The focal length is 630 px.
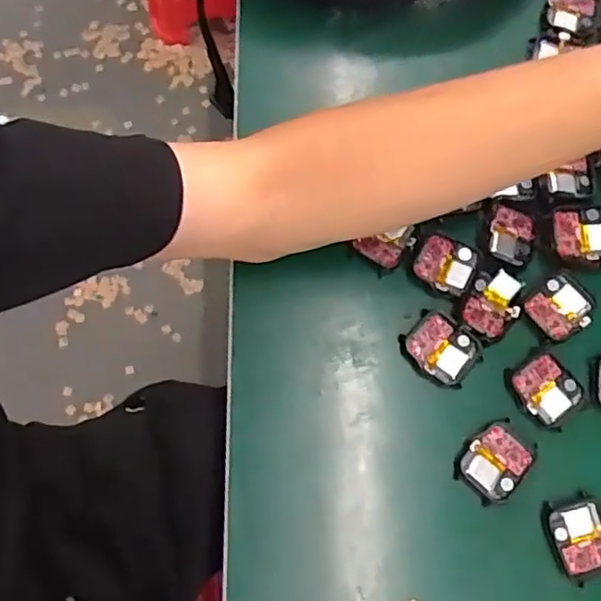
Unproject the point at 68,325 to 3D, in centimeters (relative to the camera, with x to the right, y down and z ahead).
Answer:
(-42.4, 4.6, 115.5)

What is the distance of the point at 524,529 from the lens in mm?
377

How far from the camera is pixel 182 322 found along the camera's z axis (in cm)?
116.7

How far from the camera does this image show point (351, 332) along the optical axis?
40.3 cm

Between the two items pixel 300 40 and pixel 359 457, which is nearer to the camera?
pixel 359 457

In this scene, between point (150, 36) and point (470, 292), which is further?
point (150, 36)

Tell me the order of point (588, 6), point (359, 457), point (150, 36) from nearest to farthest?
point (359, 457) → point (588, 6) → point (150, 36)

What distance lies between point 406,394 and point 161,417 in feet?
0.86

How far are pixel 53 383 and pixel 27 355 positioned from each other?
0.07 m

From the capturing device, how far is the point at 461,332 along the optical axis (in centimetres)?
39.6

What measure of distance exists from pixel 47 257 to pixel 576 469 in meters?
0.33

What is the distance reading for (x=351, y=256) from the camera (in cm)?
40.9

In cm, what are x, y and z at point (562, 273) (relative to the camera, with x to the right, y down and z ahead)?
(17.1, -1.7, 40.7)

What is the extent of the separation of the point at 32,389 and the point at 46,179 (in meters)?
0.93

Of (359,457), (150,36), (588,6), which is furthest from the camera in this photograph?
(150,36)

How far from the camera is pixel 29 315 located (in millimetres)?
1146

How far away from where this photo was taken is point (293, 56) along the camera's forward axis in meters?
0.52

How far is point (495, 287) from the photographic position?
0.40 meters

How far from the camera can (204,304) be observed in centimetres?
117.2

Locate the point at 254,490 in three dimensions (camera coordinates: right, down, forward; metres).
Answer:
(-0.028, 0.115, 0.380)

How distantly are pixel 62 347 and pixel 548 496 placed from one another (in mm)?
964

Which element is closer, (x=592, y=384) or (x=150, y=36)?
(x=592, y=384)

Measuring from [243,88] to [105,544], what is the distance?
0.40 metres
